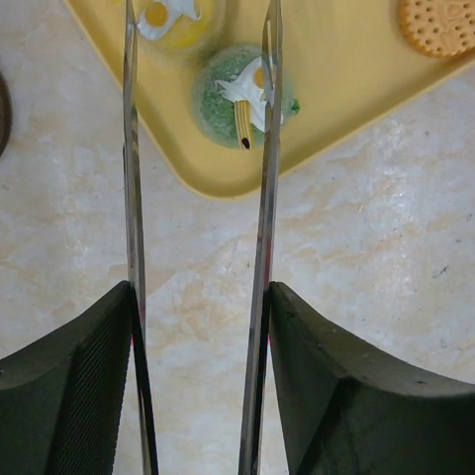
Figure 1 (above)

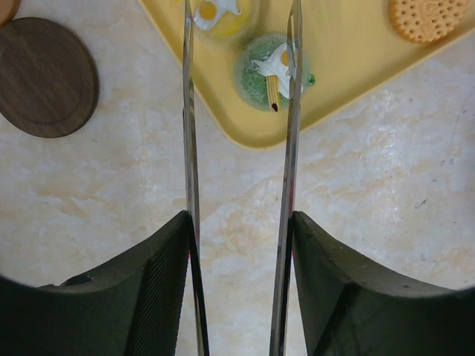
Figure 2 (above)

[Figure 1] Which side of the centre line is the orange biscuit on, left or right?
Right
